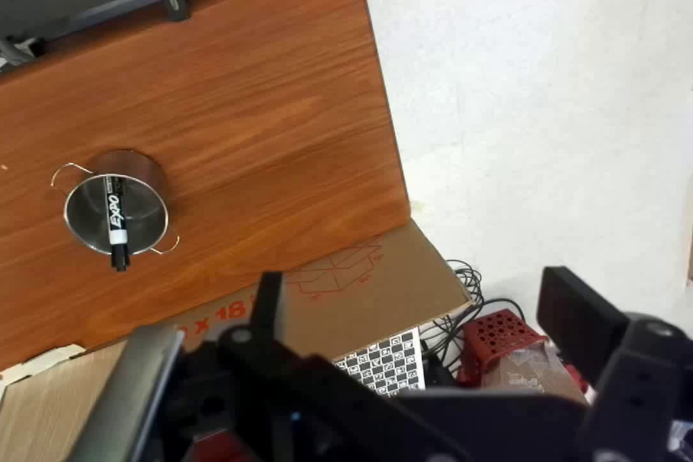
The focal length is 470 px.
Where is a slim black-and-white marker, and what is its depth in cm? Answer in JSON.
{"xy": [114, 181], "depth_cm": 47.0}
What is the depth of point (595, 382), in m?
0.13
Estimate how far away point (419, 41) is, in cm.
118.9
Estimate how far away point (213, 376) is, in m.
0.11
